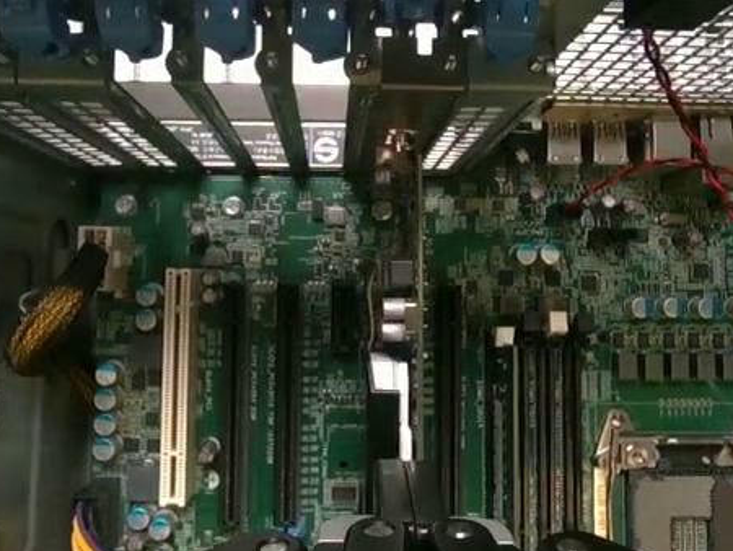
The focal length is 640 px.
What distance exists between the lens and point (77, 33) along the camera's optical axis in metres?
0.139

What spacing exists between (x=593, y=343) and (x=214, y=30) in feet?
0.630

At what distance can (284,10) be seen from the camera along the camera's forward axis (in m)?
0.138

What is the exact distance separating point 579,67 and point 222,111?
4.18 inches

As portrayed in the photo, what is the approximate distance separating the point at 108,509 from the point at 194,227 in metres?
0.108

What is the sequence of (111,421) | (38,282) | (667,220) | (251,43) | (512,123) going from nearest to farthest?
(251,43)
(512,123)
(38,282)
(111,421)
(667,220)

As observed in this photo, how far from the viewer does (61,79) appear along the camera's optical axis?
142mm

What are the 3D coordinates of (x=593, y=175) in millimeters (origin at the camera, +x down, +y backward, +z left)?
(-41, -258, -92)

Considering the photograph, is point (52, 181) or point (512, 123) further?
point (52, 181)

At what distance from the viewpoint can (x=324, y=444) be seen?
251 millimetres

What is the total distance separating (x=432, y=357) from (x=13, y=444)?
14.8cm

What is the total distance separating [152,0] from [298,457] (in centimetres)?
17.6

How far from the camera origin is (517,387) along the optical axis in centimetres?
25.2

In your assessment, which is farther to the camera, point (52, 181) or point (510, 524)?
point (510, 524)

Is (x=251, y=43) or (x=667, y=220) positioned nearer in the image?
(x=251, y=43)

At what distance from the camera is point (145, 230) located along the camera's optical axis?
250mm

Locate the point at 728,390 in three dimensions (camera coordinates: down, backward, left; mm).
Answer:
(46, -259, -145)

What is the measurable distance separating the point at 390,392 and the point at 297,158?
94mm

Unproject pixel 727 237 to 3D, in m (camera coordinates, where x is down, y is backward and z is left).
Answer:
(-0.016, -0.262, -0.147)

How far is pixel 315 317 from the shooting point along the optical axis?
25.3 cm

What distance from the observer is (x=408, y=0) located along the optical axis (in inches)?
5.40

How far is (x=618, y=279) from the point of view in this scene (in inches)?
10.19

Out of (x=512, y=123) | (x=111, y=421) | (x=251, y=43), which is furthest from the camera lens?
(x=111, y=421)
